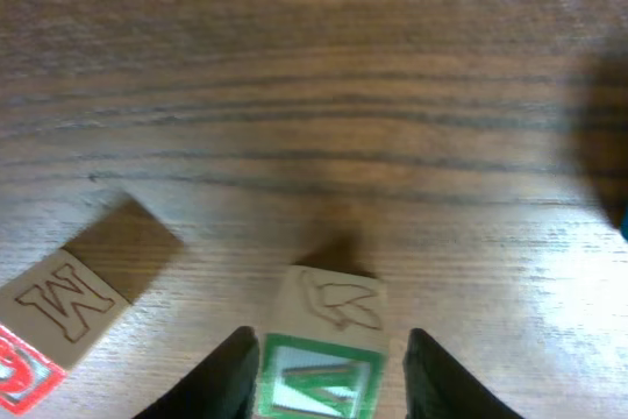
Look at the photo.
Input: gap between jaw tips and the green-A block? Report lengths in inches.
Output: 0.4 in, roughly.
